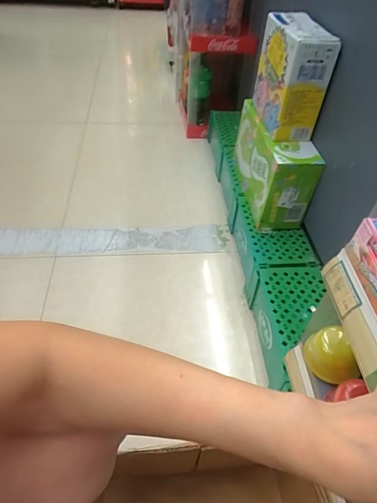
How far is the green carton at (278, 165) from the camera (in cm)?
94.1
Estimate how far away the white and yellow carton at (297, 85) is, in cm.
82.0
